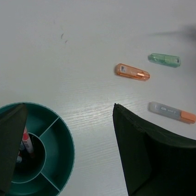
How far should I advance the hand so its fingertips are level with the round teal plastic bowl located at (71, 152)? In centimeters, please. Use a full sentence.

The approach-axis offset between the TCP and the round teal plastic bowl located at (71, 152) is 1.5 centimeters.

